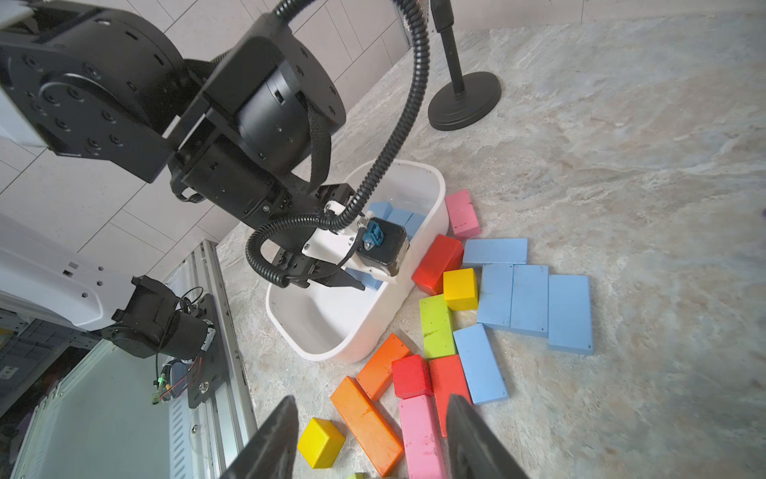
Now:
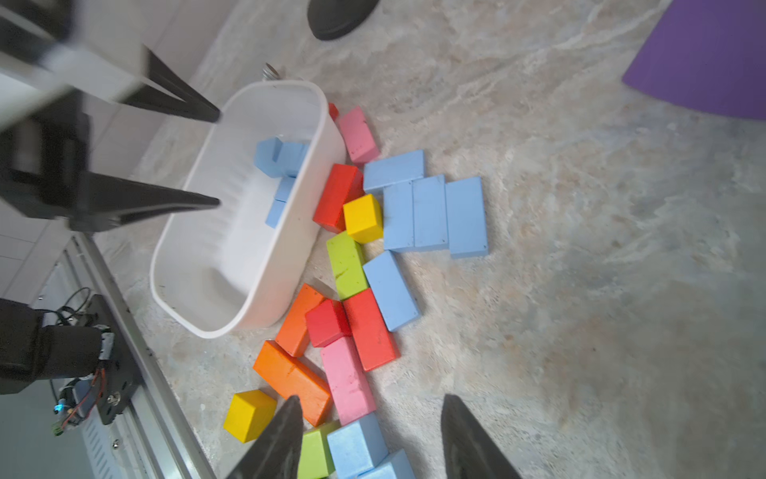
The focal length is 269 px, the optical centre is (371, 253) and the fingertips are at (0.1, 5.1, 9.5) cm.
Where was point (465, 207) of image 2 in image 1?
[568, 302]
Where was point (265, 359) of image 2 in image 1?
[344, 393]
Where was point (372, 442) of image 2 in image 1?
out of view
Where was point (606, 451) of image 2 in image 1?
out of view
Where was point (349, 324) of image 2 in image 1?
[432, 384]
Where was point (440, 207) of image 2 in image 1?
[541, 295]
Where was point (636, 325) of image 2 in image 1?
out of view
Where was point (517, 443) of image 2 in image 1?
out of view
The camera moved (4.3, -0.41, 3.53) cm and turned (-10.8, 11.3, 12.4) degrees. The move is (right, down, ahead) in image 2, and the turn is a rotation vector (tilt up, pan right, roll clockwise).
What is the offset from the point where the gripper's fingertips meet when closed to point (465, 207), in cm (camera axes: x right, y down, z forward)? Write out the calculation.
Match in image 1: (568, 302)
Lens distortion: small
Corrected for the turn = (568, 302) rotated by (10.8, -11.3, -12.4) degrees = (496, 215)
Parallax in x = 496 - 465 = 31 px
Pixels from centre = 496 - 371 = 125 px
Depth = (focal length * move right - pixels from centre * move ahead) / parallax = (269 * 4.3 - 125 * 3.53) / 31 = (1156.7 - 441.25) / 31 = 715.45 / 31 = 23.1 cm
Right of the camera ≈ 8.1 cm
Down from the camera ≈ -3.7 cm
From the fingertips = (right, down, depth) - fingertips = (8.1, -3.7, 23.1) - (0.1, 5.1, 9.5) = (8.0, -8.8, 13.6) cm
Between the fingers? no
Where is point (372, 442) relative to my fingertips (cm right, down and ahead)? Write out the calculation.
Match in image 1: out of view, so can't triangulate
Depth by eye ≈ 20.1 cm
Right of the camera ≈ 0.1 cm
Down from the camera ≈ 13.2 cm
From the fingertips = (right, down, depth) - fingertips = (0.1, 13.2, 20.1) - (0.1, 5.1, 9.5) = (0.0, 8.1, 10.6) cm
Between the fingers? no
